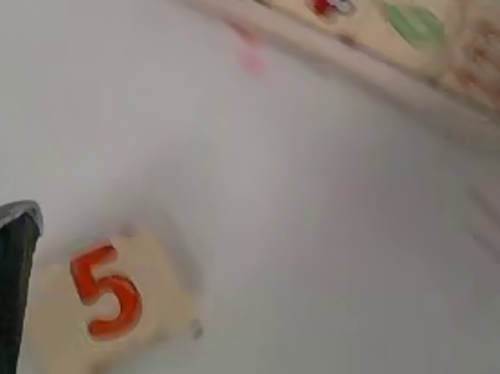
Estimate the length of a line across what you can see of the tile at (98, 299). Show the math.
True span: about 2.7 cm
Opposite edges: (76, 254), (125, 356)
Span in pixels = sqrt((125 - 76)^2 + (356 - 254)^2) = 113 px
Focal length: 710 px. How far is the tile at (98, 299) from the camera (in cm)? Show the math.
Distance = focal length * true span / span in pixels = 710 * 2.7 / 113 = 17.0 cm
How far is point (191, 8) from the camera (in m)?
0.213
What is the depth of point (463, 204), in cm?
19.9
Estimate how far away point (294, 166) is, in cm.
19.5
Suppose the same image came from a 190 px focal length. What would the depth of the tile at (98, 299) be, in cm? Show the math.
Distance = focal length * true span / span in pixels = 190 * 2.7 / 113 = 4.5 cm
